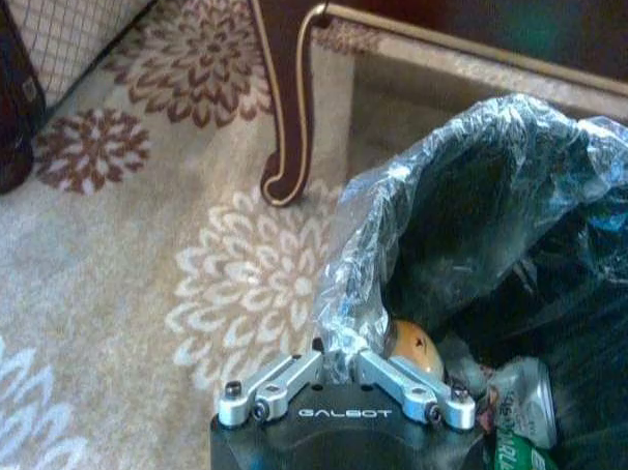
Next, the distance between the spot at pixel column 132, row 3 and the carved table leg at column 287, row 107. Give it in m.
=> about 0.626 m
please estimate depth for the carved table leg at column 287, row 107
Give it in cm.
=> about 64.2 cm
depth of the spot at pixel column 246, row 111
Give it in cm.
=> about 91.4 cm
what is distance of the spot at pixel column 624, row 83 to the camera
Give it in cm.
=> about 52.8 cm
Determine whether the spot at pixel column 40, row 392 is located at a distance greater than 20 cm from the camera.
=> yes
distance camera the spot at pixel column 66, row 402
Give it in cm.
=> about 48.6 cm
